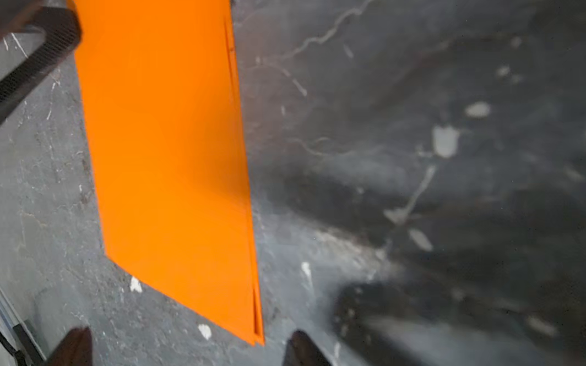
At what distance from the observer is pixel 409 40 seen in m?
0.076

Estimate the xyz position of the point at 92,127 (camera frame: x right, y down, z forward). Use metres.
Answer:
(-0.096, -0.024, 0.159)

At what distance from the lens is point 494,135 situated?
7.5 cm

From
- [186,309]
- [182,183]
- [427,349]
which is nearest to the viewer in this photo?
[427,349]

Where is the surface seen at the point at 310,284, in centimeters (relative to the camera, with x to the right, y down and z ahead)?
(0.3, 2.5, 11.0)

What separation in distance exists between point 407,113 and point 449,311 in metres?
0.039

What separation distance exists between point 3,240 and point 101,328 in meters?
0.266

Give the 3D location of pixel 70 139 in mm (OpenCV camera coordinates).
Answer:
(-122, -21, 180)

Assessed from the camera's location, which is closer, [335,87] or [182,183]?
[335,87]

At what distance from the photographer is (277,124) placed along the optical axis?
0.323ft

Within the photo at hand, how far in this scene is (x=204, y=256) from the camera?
136 mm

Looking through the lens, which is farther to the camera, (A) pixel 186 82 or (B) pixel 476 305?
(A) pixel 186 82

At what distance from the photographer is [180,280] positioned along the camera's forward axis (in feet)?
0.494

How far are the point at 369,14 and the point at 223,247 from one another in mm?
82

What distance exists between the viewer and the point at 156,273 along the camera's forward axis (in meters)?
0.161

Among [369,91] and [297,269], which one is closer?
[369,91]

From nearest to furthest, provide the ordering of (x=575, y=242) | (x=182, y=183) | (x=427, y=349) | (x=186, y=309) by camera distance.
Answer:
(x=575, y=242), (x=427, y=349), (x=182, y=183), (x=186, y=309)

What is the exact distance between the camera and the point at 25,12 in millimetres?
93

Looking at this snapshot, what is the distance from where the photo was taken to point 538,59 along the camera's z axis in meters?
0.068

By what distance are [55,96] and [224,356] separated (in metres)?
0.152

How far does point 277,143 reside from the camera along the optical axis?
101mm

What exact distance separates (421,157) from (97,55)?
128 mm
